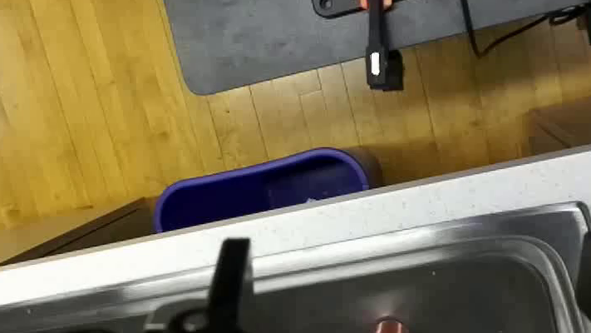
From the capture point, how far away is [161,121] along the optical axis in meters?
1.54

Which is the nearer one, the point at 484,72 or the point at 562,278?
the point at 562,278

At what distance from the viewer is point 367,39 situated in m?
0.59

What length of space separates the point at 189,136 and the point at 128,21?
315mm

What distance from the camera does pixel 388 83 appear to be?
2.027 ft

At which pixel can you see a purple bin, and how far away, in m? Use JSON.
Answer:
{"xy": [263, 184], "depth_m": 1.286}

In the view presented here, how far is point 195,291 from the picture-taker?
0.66 meters

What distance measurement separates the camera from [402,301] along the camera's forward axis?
2.161 feet

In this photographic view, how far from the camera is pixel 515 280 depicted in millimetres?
593

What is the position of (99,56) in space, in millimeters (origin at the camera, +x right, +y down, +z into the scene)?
(-491, -274, 1548)

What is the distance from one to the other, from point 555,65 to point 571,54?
39 millimetres

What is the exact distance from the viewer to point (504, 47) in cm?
139.1

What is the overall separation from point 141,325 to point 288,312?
0.17 m

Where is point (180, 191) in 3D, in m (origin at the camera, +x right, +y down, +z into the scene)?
(-0.223, 0.049, 1.187)

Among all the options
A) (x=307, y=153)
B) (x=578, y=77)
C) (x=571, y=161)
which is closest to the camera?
(x=571, y=161)

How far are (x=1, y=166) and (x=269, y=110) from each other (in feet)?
2.48

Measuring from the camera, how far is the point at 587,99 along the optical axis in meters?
1.34

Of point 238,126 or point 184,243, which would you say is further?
point 238,126
